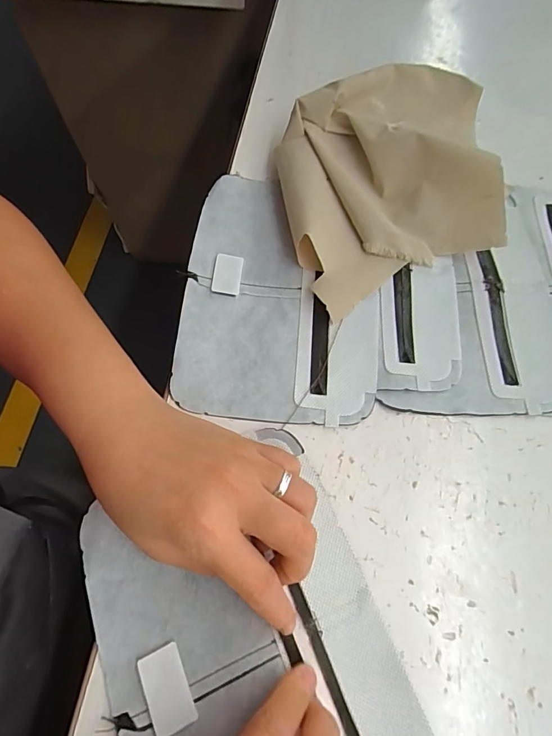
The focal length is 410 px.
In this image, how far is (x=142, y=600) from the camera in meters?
0.209

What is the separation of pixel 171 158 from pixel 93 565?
898 mm

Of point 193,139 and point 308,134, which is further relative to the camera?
point 193,139

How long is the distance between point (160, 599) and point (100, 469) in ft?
0.246

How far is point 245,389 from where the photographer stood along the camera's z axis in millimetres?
259

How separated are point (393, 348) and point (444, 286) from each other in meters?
0.063

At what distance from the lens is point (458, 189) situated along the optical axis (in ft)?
0.986

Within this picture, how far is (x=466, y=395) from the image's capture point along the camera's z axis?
0.856ft

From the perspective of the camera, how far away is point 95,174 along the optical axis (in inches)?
38.44

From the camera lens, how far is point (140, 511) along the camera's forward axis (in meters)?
0.186

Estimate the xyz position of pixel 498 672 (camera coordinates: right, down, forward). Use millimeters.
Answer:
(110, 150, 204)

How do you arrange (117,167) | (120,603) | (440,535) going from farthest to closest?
(117,167) → (440,535) → (120,603)

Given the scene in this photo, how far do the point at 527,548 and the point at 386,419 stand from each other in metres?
0.101

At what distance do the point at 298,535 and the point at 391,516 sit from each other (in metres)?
0.074

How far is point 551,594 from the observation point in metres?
0.218

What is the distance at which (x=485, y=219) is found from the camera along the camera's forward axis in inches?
11.44

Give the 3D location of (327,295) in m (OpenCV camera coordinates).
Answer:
(0.035, -0.049, 0.279)

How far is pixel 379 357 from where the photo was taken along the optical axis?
268 millimetres

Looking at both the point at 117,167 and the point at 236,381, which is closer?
the point at 236,381

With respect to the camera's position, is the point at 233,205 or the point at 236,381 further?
the point at 233,205

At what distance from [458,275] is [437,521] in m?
0.169

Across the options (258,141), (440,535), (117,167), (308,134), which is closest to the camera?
(440,535)

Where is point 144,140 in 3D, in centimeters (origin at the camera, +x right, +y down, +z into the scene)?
(-28.2, -48.8, 88.4)
